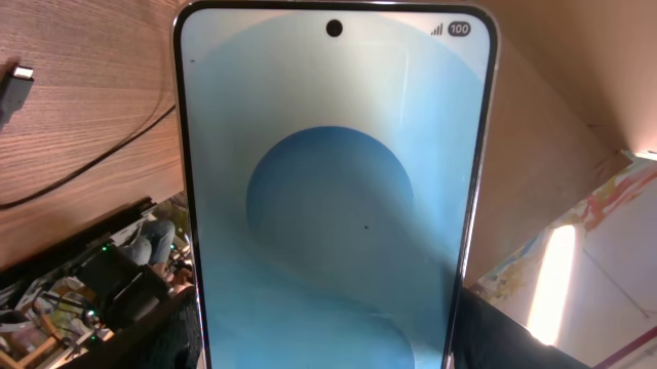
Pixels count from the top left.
How far in the gripper's pointing direction does the phone at pixel (334, 90) lie beyond the fingertips? -> Still 0.2 inches.
How far in front of the tool tip does the black connector at pixel (16, 81) sit along the gripper's axis, ignoring sideways offset? -> Estimated 5.1 inches.
right shift needed to reach the black connector at pixel (16, 81)? -> No
In the gripper frame, what is the left/right and up/down move toward the phone at pixel (334, 90)? -> About 0.1 inches to the right and 2.3 inches up.
